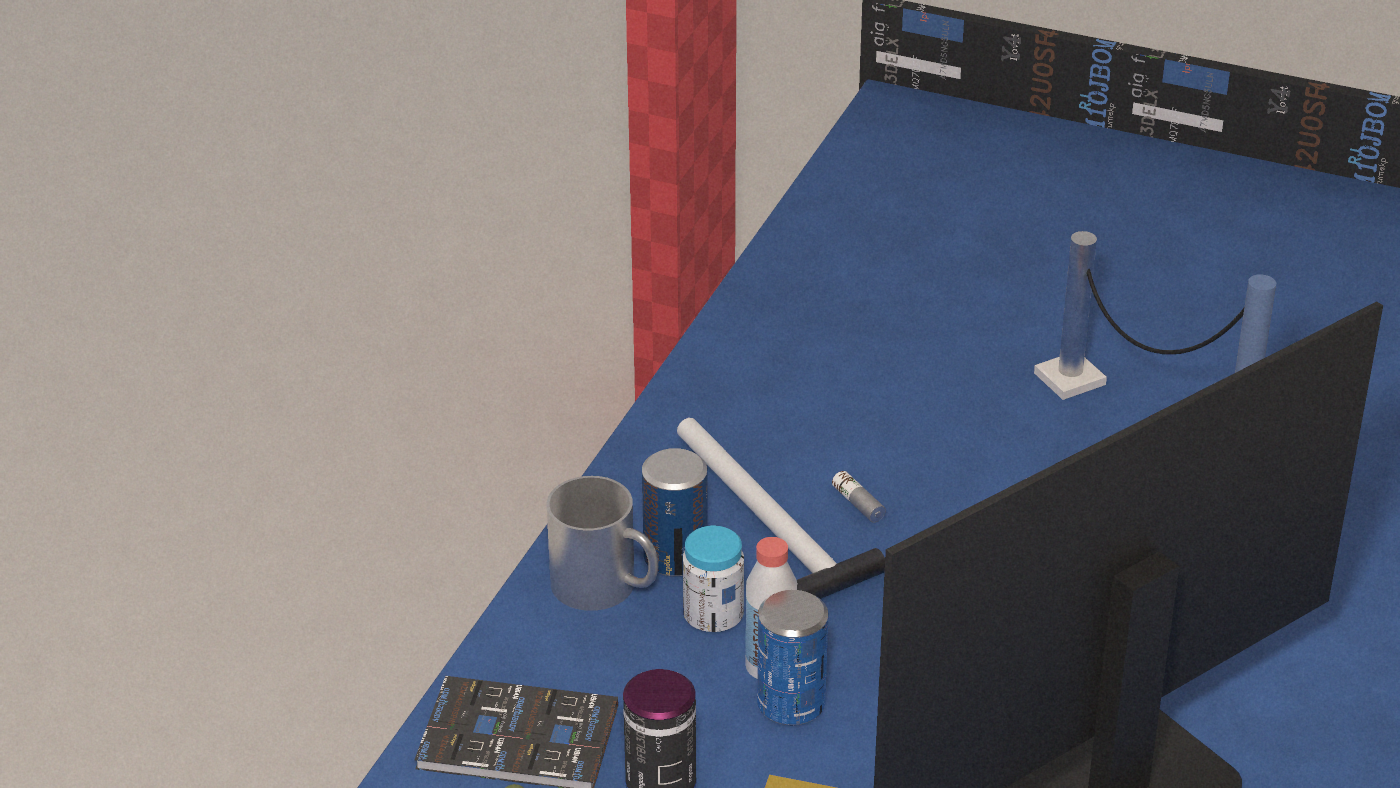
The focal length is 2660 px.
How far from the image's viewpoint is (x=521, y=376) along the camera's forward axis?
4380mm

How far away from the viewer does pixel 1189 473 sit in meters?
2.298

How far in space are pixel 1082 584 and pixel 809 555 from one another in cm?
48.9

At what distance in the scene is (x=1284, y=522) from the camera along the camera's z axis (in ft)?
8.004

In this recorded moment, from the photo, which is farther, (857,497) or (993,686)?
(857,497)

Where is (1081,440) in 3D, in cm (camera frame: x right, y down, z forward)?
(41.7, 5.1, 290.7)

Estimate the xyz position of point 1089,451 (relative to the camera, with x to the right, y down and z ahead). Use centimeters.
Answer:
(32.1, 4.7, 219.0)

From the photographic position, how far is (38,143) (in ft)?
16.295

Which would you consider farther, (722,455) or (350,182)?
(350,182)

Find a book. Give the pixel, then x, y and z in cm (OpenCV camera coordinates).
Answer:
(517,733), at (-17.3, 32.3, 252.9)

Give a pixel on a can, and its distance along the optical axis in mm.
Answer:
(673, 504), 2666 mm

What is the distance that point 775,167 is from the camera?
4890 millimetres

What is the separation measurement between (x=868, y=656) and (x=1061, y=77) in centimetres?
106.6

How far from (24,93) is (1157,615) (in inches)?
131.89

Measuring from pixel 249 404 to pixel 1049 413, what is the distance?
1774mm

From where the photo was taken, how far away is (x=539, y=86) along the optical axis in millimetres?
5126

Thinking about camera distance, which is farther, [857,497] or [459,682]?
[857,497]

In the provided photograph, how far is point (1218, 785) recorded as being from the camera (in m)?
2.475

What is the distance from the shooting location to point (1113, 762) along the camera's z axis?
2411 mm
